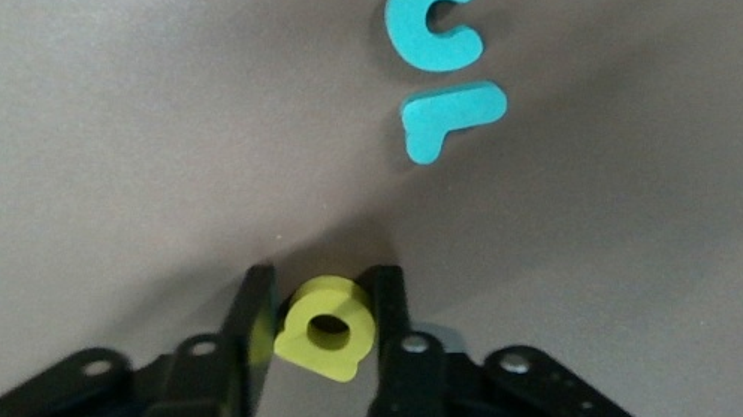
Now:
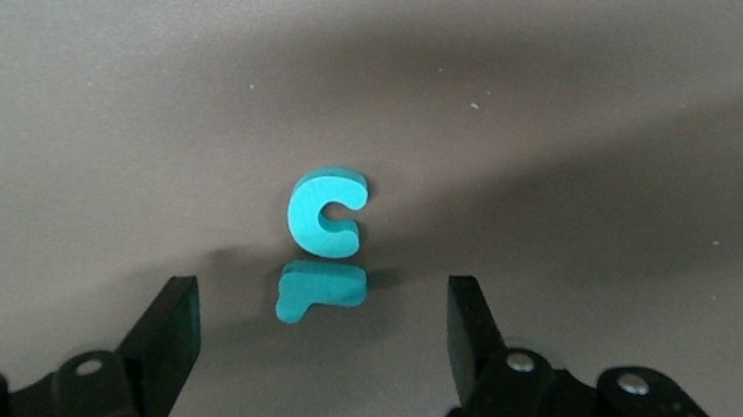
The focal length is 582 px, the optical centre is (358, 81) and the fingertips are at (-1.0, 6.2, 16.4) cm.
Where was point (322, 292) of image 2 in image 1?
[454, 115]
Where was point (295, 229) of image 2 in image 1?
[401, 43]
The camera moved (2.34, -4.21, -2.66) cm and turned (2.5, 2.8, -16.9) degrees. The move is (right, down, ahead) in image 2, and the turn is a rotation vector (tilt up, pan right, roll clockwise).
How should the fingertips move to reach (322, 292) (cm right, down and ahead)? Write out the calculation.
Same point in image 1: (454, 115)
Lens distortion: small
Corrected for the turn = (454, 115) rotated by (-2.5, -2.8, 16.9) degrees = (408, 162)
Disparity in y = 162 - 292 = -130 px
Pixels from centre = 162 - 81 = 81 px
Depth = (focal length * move down - pixels from centre * move ahead) / disparity = (582 * (-4.21) - 81 * (-2.66)) / (-130) = (-2450.22 - (-215.46)) / (-130) = -2234.76 / (-130) = 17.2 cm
Right of the camera = (x - centre x) * depth / focal length = (322 - 358) * 17.2 / 582 = -1.1 cm
Down from the camera = (y - centre y) * depth / focal length = (292 - 81) * 17.2 / 582 = 6.2 cm
From the fingertips = (right, down, depth) - fingertips = (-1.1, 6.2, 17.2) - (-1.0, 6.2, 16.4) = (-0.1, 0.0, 0.8) cm
Is that point where the fingertips would close? maybe
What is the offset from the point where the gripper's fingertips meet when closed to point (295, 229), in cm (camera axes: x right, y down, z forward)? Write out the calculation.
Same point in image 1: (401, 43)
Lens distortion: small
Corrected for the turn = (401, 43) rotated by (-2.5, -2.8, 16.9) degrees = (378, 78)
Disparity in y = 78 - 229 = -151 px
Pixels from centre = 78 - 81 = -3 px
Depth = (focal length * move down - pixels from centre * move ahead) / disparity = (582 * (-4.21) - (-3) * (-2.66)) / (-151) = (-2450.22 - 7.98) / (-151) = -2458.2 / (-151) = 16.3 cm
Right of the camera = (x - centre x) * depth / focal length = (295 - 358) * 16.3 / 582 = -1.8 cm
Down from the camera = (y - centre y) * depth / focal length = (229 - 81) * 16.3 / 582 = 4.1 cm
From the fingertips = (right, down, depth) - fingertips = (-1.8, 4.1, 16.3) - (-1.0, 6.2, 16.4) = (-0.8, -2.1, -0.1) cm
Is that point where the fingertips would close? no
